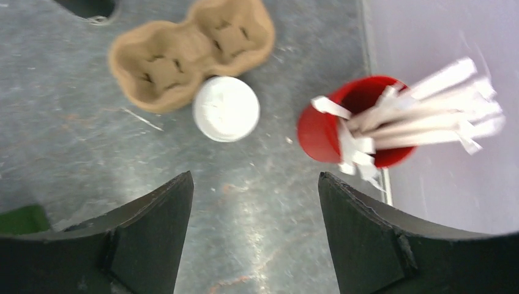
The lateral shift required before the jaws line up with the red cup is 3 inches right.
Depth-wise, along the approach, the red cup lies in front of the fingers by 6 inches.
